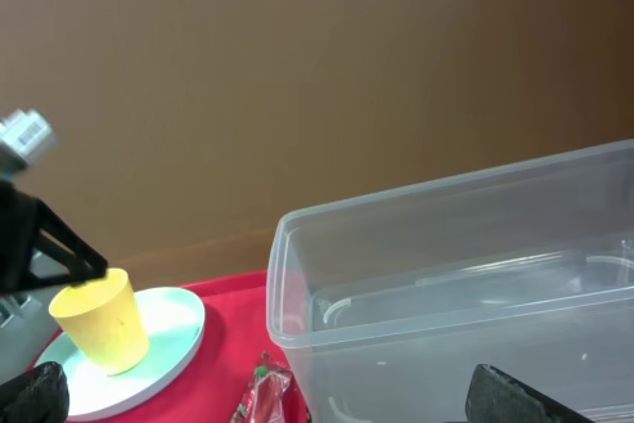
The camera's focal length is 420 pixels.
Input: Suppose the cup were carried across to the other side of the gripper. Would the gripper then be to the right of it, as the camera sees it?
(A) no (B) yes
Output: A
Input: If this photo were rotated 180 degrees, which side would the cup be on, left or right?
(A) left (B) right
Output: B
